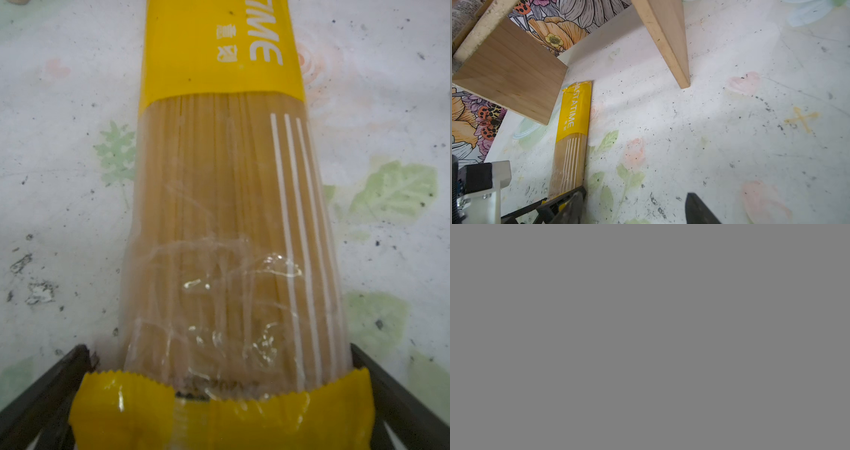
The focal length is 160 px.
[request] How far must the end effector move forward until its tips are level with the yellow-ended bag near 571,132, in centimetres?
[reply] 20.2 centimeters
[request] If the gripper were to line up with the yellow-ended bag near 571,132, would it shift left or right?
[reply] Left
